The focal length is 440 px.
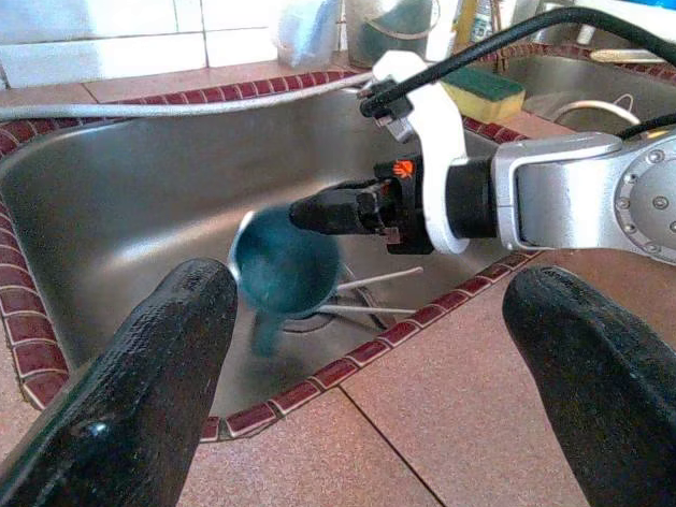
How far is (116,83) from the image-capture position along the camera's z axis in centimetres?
41.6

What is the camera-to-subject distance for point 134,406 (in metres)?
0.060

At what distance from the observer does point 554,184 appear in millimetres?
205

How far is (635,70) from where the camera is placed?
2.228 ft

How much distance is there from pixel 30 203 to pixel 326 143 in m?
0.307

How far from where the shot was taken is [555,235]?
0.211 metres

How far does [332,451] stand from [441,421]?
4.5cm

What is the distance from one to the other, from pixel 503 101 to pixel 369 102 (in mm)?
265

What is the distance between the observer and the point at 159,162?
16.00 inches

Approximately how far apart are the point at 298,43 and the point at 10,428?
442 millimetres

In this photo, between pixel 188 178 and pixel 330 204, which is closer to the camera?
pixel 330 204

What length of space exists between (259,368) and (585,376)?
318 mm

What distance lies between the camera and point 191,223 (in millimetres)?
461

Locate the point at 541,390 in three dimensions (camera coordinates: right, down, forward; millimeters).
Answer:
(41, 28, 88)

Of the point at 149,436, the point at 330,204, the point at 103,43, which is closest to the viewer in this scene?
the point at 149,436

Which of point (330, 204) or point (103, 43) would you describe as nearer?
point (330, 204)

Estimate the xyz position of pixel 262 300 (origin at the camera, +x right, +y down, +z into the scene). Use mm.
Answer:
(-56, 35, 326)

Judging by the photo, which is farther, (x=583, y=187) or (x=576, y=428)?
(x=583, y=187)

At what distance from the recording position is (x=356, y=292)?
446 millimetres

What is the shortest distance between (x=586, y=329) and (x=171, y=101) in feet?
1.341

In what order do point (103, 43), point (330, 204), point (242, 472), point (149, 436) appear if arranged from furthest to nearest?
1. point (103, 43)
2. point (330, 204)
3. point (242, 472)
4. point (149, 436)

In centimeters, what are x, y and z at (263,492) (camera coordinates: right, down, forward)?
(-2.5, 7.9, 14.4)

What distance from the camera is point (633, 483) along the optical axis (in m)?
0.064
